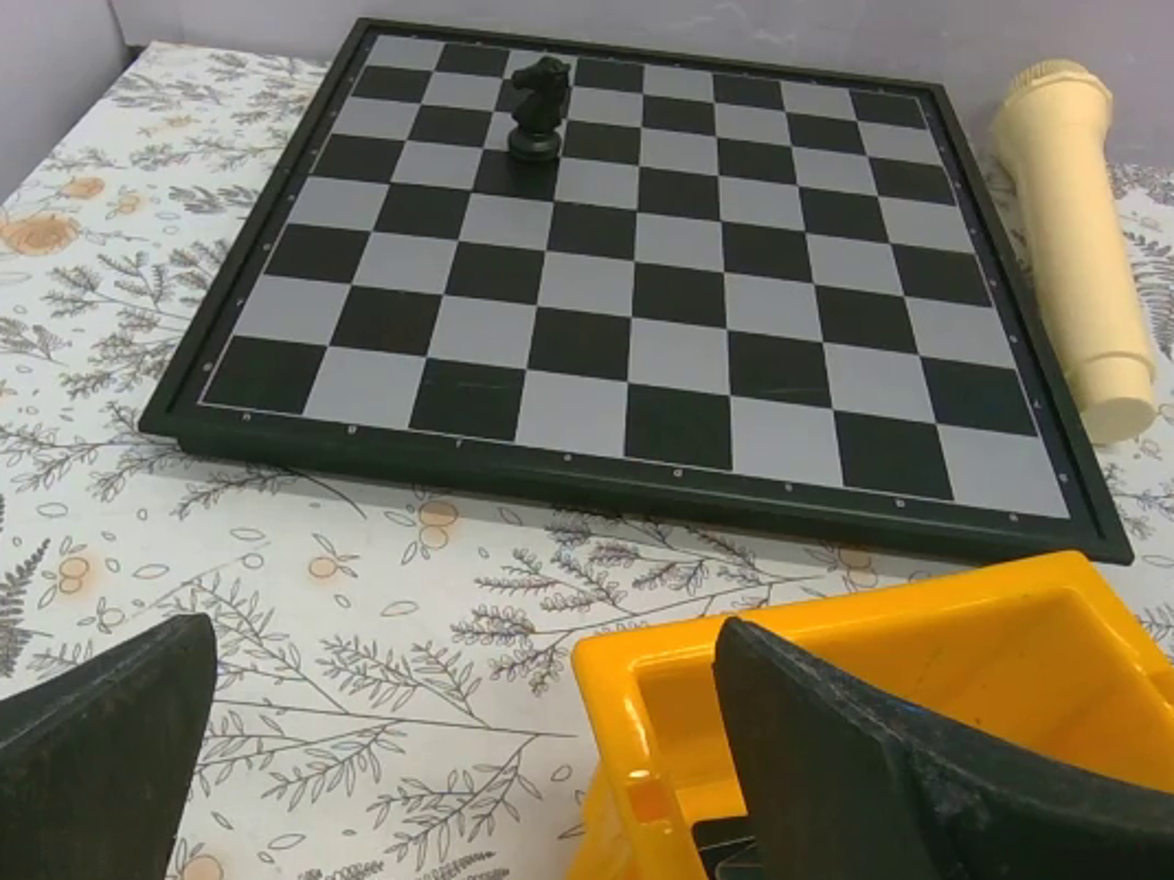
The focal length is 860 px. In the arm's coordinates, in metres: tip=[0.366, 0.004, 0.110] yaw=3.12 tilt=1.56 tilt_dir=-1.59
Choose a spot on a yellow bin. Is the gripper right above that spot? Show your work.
Yellow bin: pixel (1025, 648)
Going straight down, the gripper lands at: (451, 836)
Error right in the picture: about 0.127 m
Error up in the picture: about 0.021 m
Picture right, in the arm's axes = (cos(yaw), sin(yaw)) = (cos(3.12), sin(3.12)) = (-1.000, 0.022)
Picture up, in the arm's axes = (-sin(yaw), cos(yaw)) = (-0.022, -1.000)
Move = error right * picture right + error up * picture up = 0.127 * (-1.000, 0.022) + 0.021 * (-0.022, -1.000) = (-0.127, -0.018) m
New position = tip + move = (0.366, 0.004) + (-0.127, -0.018) = (0.239, -0.014) m
Length of the move = sqrt((-0.127)^2 + (-0.018)^2) = 0.128 m
Lined up (within 0.02 m)? 0.128 >= 0.02, so no
